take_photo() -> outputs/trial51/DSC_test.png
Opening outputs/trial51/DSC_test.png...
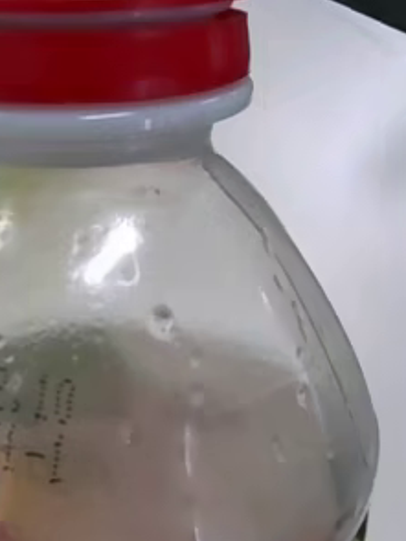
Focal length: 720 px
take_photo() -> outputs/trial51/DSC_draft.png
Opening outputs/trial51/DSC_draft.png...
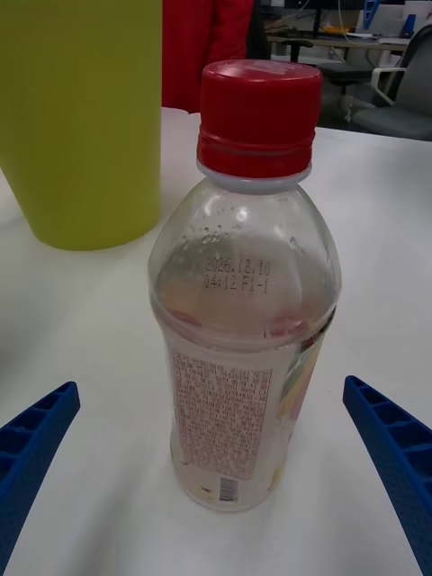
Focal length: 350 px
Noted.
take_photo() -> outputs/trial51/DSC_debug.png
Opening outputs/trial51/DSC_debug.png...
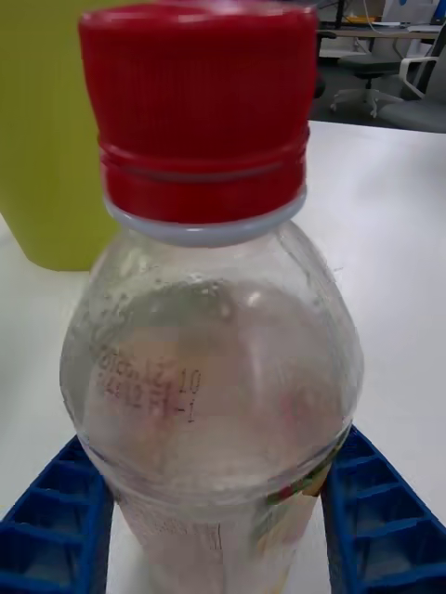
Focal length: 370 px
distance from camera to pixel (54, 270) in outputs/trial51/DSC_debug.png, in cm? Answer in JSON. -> {"result_cm": 34.3}
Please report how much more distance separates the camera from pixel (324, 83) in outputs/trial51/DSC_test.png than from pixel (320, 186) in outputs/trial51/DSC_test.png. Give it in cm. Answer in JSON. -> {"result_cm": 12.2}
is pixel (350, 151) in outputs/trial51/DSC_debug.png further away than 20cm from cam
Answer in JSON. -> {"result": true}
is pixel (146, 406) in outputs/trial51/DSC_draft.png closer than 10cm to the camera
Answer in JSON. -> {"result": false}
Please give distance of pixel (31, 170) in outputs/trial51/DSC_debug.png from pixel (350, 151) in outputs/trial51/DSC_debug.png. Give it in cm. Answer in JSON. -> {"result_cm": 45.6}
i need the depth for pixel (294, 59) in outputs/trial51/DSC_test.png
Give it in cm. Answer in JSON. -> {"result_cm": 65.2}
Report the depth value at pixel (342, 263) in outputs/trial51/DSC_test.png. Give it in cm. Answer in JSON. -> {"result_cm": 45.7}
